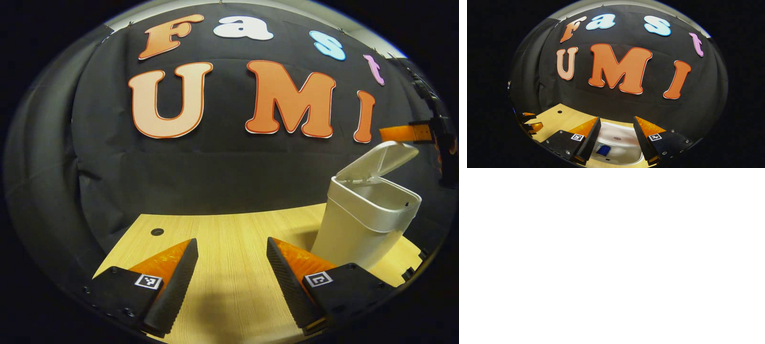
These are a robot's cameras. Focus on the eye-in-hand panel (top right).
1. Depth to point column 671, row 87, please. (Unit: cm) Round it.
approx. 38 centimetres
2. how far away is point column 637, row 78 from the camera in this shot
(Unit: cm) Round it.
approx. 39 centimetres
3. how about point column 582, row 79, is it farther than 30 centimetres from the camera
yes
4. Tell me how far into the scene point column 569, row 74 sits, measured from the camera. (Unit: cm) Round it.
approx. 49 centimetres
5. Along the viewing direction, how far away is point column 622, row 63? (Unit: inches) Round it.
approx. 15 inches
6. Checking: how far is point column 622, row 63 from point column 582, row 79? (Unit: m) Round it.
approx. 0.30 metres
